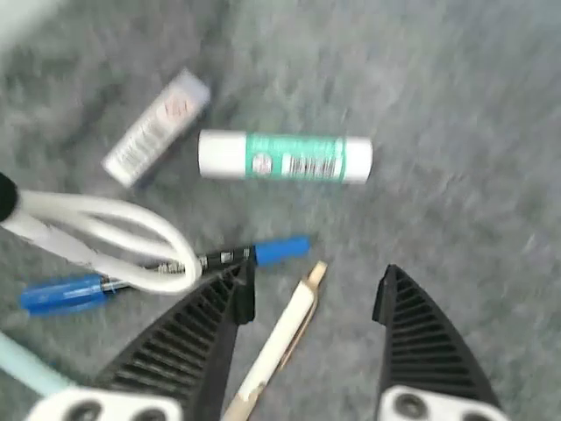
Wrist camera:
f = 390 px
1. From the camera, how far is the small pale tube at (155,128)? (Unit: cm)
The camera is 19.3 cm from the small pale tube at (155,128).
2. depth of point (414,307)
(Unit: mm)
I'd estimate 108 mm.
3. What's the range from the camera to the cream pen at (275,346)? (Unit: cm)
19.6 cm, roughly.
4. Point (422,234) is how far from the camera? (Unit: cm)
Around 20.7 cm.
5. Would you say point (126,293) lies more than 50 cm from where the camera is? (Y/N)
N
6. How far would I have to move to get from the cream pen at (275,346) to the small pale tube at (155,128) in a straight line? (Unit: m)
0.122 m
